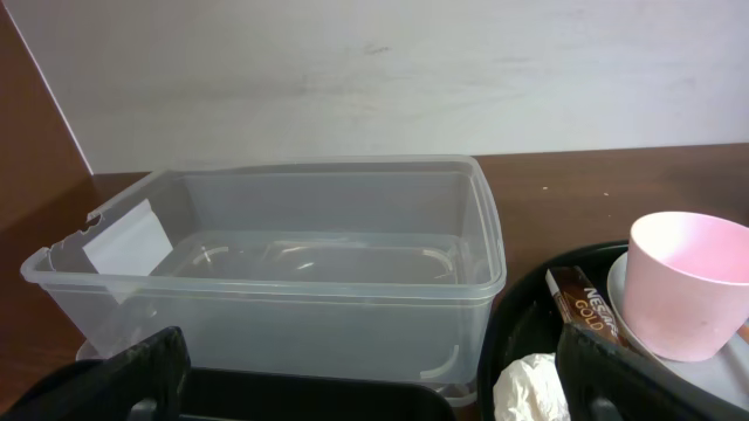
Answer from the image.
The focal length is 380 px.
Would a 2in advance of the TCP along its approach vector fall short of the napkin located at 533,386?
Answer:
Yes
The pink cup located at 686,281 closer than 3.8in to the fingertips?
Answer:
No
The distance from the gripper fingertips to the wrapper located at 581,305 is what in inches? Round it.
Answer:
Roughly 10in
How far from the camera would you say the tub located at 316,269 is in inches? Round it.
Answer:
Roughly 15in
Before grasping, in my camera's picture, do I need to go up or down to point straight at the napkin located at 533,386?
Answer:
Down
Which way is the tub located at 316,269 from the gripper, left or right?
Answer:
Left
how much left or right till im lined up with the napkin located at 533,386
Measure in inches. Round it.
Answer:
Right: 3in
